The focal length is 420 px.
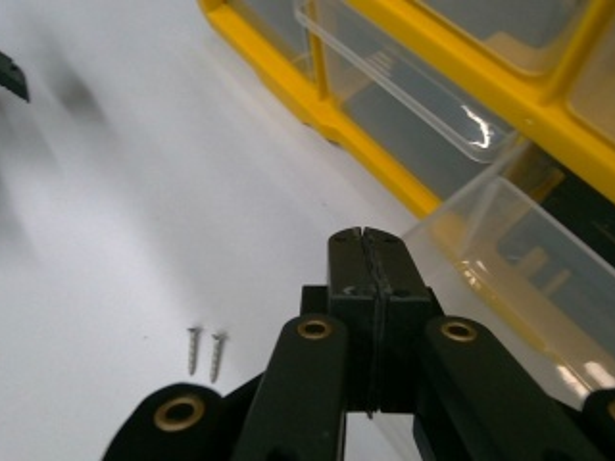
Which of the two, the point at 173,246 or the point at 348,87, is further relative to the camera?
the point at 173,246

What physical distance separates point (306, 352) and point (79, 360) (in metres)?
0.214

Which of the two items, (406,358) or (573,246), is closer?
(406,358)

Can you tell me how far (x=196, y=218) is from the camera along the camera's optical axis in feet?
0.853

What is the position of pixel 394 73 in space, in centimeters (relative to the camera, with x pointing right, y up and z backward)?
(3.4, 6.1, -16.3)

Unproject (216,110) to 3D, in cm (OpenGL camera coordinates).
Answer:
(-6.4, 8.4, -29.4)

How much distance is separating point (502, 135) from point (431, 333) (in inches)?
3.70

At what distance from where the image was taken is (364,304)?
0.077 m

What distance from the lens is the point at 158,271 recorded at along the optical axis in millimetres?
248

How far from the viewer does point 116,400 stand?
220mm

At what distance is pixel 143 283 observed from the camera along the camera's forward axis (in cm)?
24.6

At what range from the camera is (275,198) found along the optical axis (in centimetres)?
25.9

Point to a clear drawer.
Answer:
[529, 279]

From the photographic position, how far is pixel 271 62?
0.272 m

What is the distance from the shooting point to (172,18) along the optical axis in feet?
1.116

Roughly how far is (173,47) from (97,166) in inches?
4.47

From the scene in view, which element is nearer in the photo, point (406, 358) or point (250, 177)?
point (406, 358)

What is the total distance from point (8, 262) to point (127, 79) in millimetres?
153
